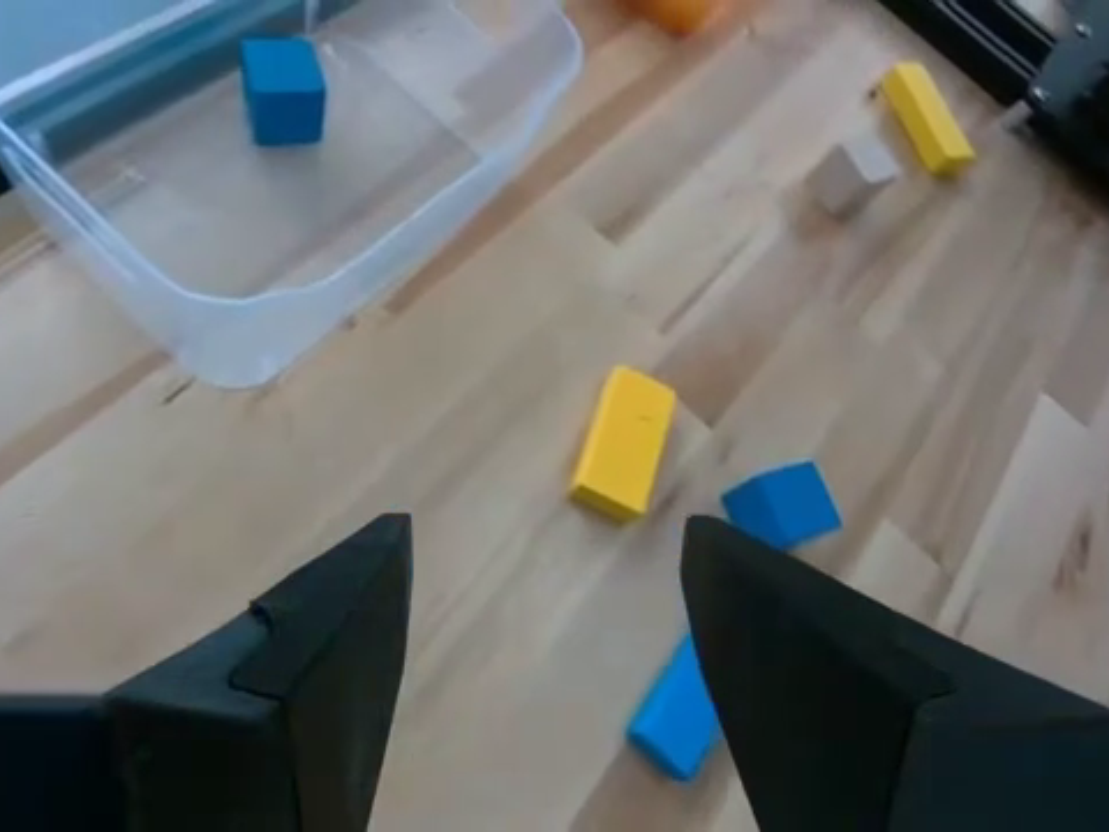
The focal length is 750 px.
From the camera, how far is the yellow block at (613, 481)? Its depth is about 11.8 inches.
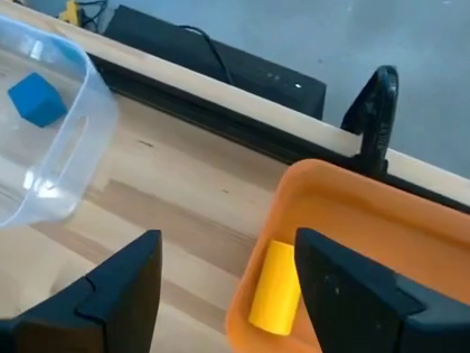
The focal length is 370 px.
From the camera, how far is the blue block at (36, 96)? Its depth is about 12.0 inches.
